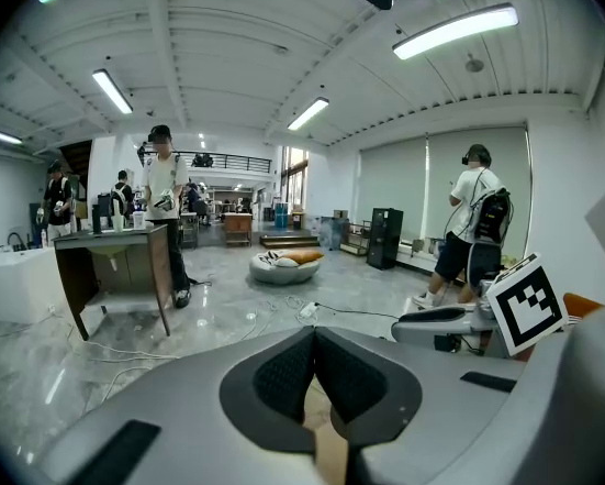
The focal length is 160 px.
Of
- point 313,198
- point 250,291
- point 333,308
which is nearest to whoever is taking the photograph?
point 333,308

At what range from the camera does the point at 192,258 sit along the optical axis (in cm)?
261.5

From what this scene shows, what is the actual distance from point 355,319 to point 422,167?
9.632 feet

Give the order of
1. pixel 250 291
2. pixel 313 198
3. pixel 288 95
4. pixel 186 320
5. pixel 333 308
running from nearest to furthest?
1. pixel 186 320
2. pixel 333 308
3. pixel 250 291
4. pixel 288 95
5. pixel 313 198

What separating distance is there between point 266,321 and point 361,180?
373.5 centimetres

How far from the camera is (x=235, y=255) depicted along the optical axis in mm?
3008

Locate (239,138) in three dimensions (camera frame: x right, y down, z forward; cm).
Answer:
(-145.2, -240.4, 339.4)

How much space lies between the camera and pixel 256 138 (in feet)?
11.625

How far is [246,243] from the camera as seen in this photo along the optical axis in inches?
150.15

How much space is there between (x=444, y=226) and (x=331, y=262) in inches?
82.45

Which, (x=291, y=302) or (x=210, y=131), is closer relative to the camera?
(x=291, y=302)

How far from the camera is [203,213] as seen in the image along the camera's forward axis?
4110 millimetres

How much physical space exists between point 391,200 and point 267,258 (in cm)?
275.7

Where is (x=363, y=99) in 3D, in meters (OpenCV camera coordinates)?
(0.981, -2.381, 2.172)

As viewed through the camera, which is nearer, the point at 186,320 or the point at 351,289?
the point at 186,320

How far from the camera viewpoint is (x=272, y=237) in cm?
400.8

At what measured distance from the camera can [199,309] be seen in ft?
4.312

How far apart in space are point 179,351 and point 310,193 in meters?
5.272

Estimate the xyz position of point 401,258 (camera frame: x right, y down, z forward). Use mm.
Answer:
(1874, 305, 2850)

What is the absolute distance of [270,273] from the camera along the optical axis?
182.6 cm

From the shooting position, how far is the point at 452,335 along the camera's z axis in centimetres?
11.5

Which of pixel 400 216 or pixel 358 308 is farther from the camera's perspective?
pixel 400 216

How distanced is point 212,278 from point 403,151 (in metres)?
3.979
